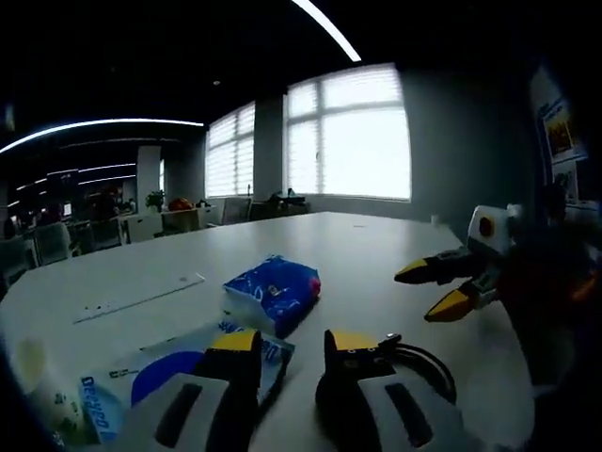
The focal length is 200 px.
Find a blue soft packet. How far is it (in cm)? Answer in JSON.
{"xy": [285, 286], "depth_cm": 27.4}
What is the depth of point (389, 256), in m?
0.54
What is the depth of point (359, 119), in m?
2.25
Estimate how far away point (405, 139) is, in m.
1.93
